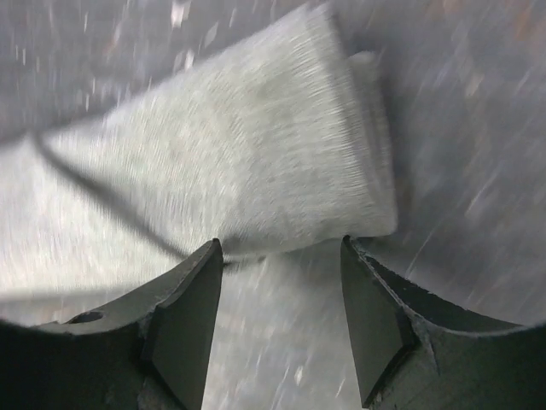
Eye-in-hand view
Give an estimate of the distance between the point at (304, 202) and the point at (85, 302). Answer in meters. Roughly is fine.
About 0.17 meters
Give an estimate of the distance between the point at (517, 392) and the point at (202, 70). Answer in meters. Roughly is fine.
About 0.14 meters
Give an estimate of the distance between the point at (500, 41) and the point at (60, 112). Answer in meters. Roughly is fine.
About 0.23 meters
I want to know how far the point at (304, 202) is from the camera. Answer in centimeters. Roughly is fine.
About 14 centimeters
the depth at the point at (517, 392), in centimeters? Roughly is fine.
About 4 centimeters
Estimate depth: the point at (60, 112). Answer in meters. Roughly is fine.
About 0.22 meters
